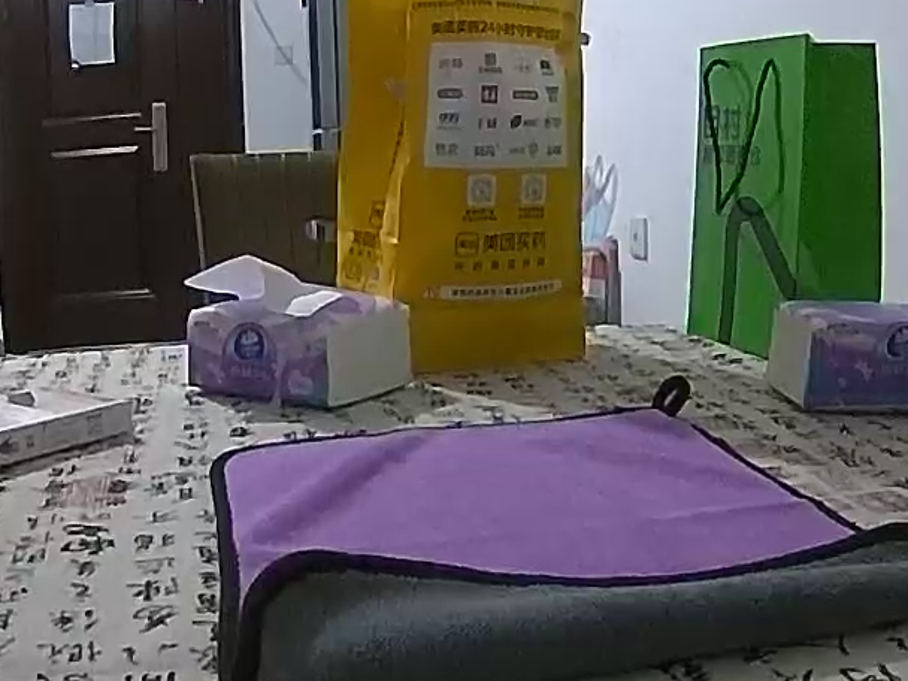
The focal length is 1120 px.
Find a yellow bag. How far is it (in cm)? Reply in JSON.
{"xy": [460, 124], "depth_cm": 78.5}
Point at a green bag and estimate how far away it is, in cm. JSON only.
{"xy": [783, 224], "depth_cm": 84.6}
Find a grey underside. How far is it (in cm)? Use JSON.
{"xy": [344, 642], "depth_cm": 35.1}
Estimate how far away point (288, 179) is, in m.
1.538
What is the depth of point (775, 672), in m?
0.360
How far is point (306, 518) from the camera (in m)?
0.518
